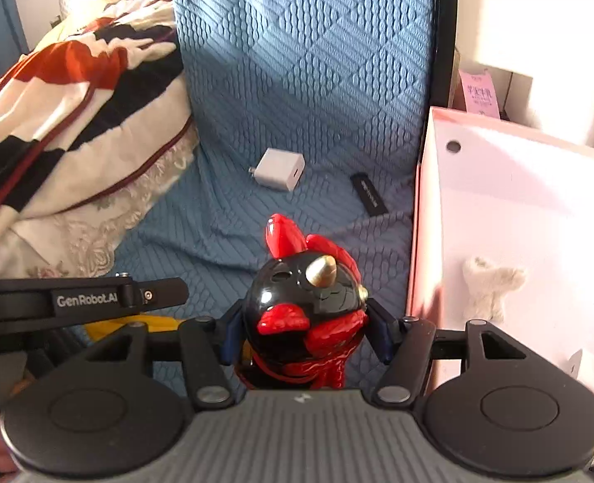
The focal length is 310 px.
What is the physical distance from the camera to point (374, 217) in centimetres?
35.8

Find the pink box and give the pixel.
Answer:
(422, 241)

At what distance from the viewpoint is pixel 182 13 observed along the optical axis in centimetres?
33.0

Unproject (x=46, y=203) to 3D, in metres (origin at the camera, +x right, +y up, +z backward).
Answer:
(-0.279, 0.040, -0.254)

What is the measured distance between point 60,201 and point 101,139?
0.324ft

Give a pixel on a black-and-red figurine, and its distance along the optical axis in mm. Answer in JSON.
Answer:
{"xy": [308, 311], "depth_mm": 102}

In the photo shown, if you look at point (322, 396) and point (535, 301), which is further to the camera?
point (535, 301)

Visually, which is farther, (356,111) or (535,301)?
(356,111)

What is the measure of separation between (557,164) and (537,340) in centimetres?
22.2

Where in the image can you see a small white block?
[588, 367]

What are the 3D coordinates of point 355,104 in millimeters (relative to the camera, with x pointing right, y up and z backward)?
(73, 172, -353)

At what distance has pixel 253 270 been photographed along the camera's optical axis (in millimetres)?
326

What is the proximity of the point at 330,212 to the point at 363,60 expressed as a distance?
19.3 centimetres

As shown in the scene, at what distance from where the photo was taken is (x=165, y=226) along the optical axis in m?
0.388

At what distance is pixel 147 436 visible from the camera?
0.042 metres

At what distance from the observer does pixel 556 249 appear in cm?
28.6

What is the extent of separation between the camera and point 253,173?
0.422m

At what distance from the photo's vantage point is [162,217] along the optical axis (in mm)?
400

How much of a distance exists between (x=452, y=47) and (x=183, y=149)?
415 millimetres

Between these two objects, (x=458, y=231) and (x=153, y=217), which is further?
(x=153, y=217)
